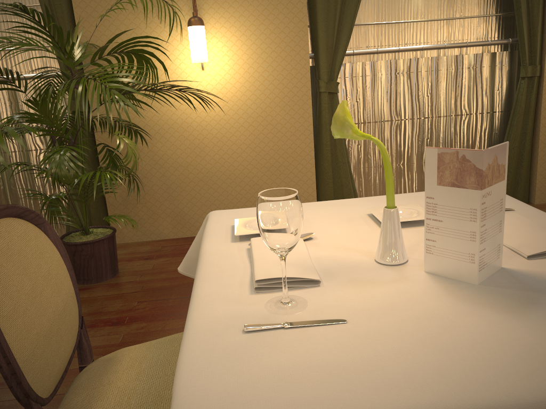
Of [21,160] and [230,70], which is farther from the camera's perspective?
[21,160]

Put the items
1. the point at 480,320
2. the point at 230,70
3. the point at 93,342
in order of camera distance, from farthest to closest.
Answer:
the point at 230,70 > the point at 93,342 > the point at 480,320

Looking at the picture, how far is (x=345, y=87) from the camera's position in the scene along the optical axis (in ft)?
12.4

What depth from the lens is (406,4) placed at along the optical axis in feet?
12.2

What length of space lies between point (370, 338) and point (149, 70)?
2540 mm

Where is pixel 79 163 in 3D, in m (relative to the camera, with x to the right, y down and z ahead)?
(-1.10, -0.23, 2.67)

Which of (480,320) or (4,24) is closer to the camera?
(480,320)

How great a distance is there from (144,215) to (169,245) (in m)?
0.32

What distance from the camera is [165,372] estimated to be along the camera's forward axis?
1177 mm

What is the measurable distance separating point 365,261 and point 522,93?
11.0 feet

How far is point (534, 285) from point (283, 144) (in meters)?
2.84

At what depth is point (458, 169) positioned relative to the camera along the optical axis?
924 mm

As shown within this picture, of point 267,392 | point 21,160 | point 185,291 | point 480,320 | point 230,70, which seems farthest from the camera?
point 21,160

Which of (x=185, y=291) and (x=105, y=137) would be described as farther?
(x=105, y=137)

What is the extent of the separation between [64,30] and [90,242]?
1578mm

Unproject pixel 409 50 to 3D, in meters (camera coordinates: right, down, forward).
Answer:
(1.08, -1.22, 3.74)

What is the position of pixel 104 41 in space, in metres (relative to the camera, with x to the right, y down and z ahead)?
(-1.20, -1.17, 3.38)

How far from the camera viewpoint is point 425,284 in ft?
3.18

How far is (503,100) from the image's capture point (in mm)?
3907

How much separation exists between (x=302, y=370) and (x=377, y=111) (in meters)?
3.38

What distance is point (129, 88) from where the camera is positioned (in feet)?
7.62

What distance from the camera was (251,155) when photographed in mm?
3676

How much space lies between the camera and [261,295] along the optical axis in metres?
0.98
